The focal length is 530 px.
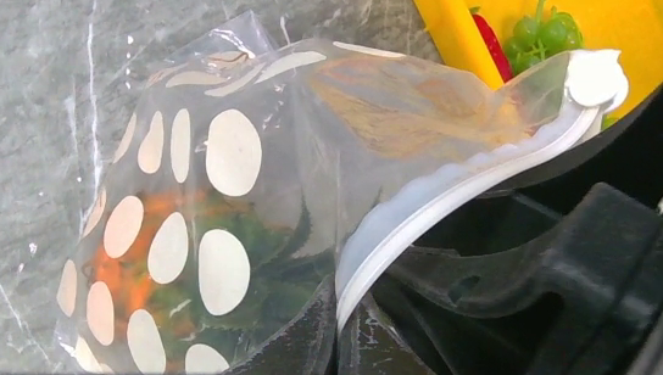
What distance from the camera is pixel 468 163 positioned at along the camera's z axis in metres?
0.13

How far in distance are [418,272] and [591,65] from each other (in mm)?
87

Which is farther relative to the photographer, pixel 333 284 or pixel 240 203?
pixel 240 203

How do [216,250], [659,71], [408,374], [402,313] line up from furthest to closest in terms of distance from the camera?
[659,71]
[216,250]
[402,313]
[408,374]

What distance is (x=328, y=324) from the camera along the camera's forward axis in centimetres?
10.3

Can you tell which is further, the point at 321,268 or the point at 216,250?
the point at 216,250

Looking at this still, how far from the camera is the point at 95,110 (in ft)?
1.13

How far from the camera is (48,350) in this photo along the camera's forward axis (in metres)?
0.32

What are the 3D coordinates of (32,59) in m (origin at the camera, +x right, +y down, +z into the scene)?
(-0.182, -0.078, 0.340)

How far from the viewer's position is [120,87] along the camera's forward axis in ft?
1.15

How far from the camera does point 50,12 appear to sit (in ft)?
1.13

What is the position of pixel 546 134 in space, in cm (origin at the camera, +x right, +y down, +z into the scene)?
(6.1, -1.5, 14.7)

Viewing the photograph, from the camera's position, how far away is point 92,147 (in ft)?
1.12

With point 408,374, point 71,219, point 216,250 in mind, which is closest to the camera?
point 408,374

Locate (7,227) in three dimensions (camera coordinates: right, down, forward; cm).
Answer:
(-19.3, 2.4, 32.5)

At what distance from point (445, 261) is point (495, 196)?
0.03 m

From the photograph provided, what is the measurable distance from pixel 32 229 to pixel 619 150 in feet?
1.07

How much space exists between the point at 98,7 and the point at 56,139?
0.09 m

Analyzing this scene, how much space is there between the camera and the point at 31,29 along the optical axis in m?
0.34

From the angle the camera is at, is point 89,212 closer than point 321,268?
No

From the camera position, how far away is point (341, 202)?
0.13m

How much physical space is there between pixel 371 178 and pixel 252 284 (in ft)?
0.18

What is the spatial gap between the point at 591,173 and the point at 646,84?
39.3 cm
